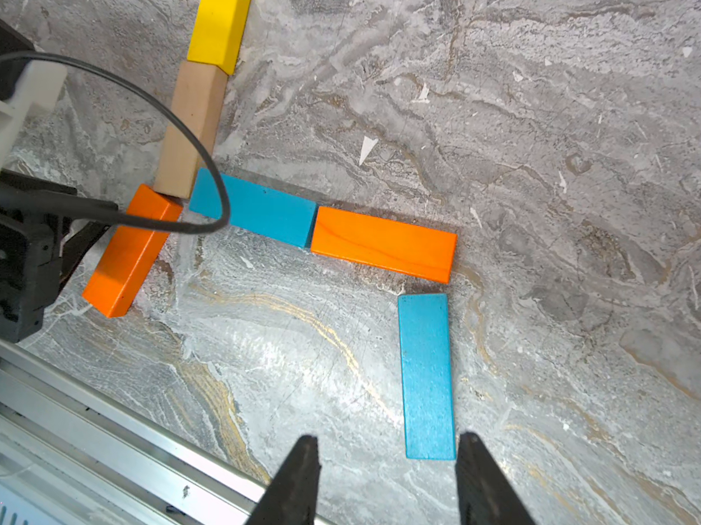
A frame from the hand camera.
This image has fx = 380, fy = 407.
how far sideways is the orange block from the tool tip
Round it. Left by 19 centimeters.
how far sideways is the blue leg from the tool tip
Round it. Right by 2 centimeters.
Give the along-axis distance from the fingertip plane to the blue leg. Round it. 11 centimeters.
